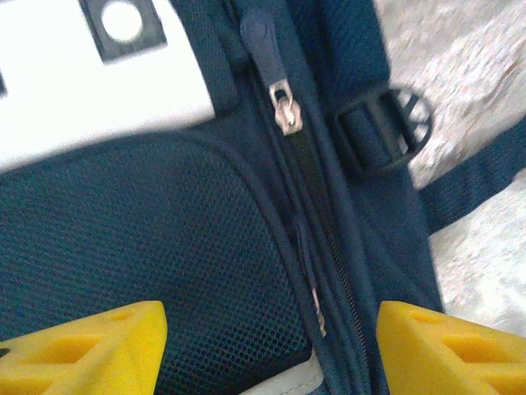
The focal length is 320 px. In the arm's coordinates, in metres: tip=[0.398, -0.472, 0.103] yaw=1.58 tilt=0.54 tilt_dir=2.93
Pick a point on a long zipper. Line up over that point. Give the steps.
Long zipper: at (258, 30)
Where the gripper would land: (265, 305)
Gap right in the picture ≈ -0.002 m
Gap up in the picture ≈ 0.101 m
Picture right, in the arm's axes = (cos(yaw), sin(yaw)) = (cos(1.58), sin(1.58)) = (-0.009, 1.000)
Picture up, in the arm's axes = (-sin(yaw), cos(yaw)) = (-1.000, -0.009)
Move = gap right × picture right + gap up × picture up = -0.002 × (-0.009, 1.000) + 0.101 × (-1.000, -0.009) = (-0.101, -0.003) m
Goal = tip + move = (0.398, -0.472) + (-0.101, -0.003) = (0.297, -0.475) m
Distance to move = √((-0.101)² + (-0.003)²) = 0.101 m
Already lined up (within 0.02 m)? 0.101 ≥ 0.02, so no
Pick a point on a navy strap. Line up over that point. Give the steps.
Navy strap: at (488, 172)
Where the gripper would land: (265, 305)
Gap right in the picture ≈ 0.131 m
Gap up in the picture ≈ 0.056 m
Picture right, in the arm's axes = (cos(yaw), sin(yaw)) = (cos(1.58), sin(1.58)) = (-0.009, 1.000)
Picture up, in the arm's axes = (-sin(yaw), cos(yaw)) = (-1.000, -0.009)
Move = gap right × picture right + gap up × picture up = 0.131 × (-0.009, 1.000) + 0.056 × (-1.000, -0.009) = (-0.057, 0.130) m
Goal = tip + move = (0.398, -0.472) + (-0.057, 0.130) = (0.341, -0.342) m
Distance to move = √((-0.057)² + 0.130²) = 0.142 m
Already lined up (within 0.02 m)? 0.142 ≥ 0.02, so no
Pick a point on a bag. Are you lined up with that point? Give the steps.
Bag: at (205, 162)
Where the gripper would land: (265, 305)
Gap right in the picture ≈ -0.021 m
Gap up in the picture ≈ 0.050 m
Picture right, in the arm's axes = (cos(yaw), sin(yaw)) = (cos(1.58), sin(1.58)) = (-0.009, 1.000)
Picture up, in the arm's axes = (-sin(yaw), cos(yaw)) = (-1.000, -0.009)
Move = gap right × picture right + gap up × picture up = -0.021 × (-0.009, 1.000) + 0.050 × (-1.000, -0.009) = (-0.050, -0.021) m
Goal = tip + move = (0.398, -0.472) + (-0.050, -0.021) = (0.348, -0.493) m
Distance to move = √((-0.050)² + (-0.021)²) = 0.054 m
Lined up (within 0.02 m)? 0.054 ≥ 0.02, so no
